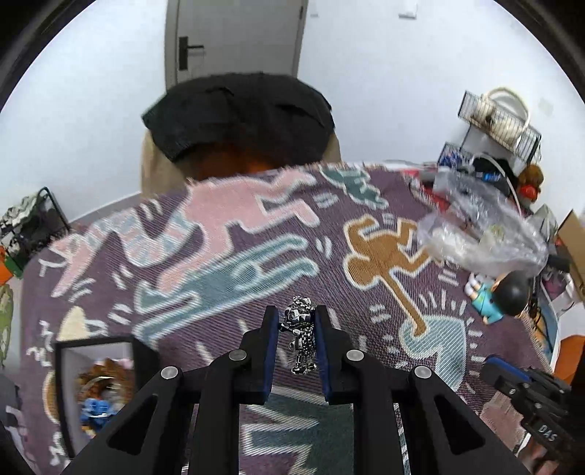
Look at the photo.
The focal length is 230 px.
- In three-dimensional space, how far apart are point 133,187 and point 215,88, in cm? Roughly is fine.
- roughly 134 cm
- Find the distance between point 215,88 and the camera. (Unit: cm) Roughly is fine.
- roughly 39 cm
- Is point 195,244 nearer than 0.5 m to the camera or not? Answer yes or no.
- yes
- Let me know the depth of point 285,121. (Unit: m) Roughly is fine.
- roughly 0.47 m
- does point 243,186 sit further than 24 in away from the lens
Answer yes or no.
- no
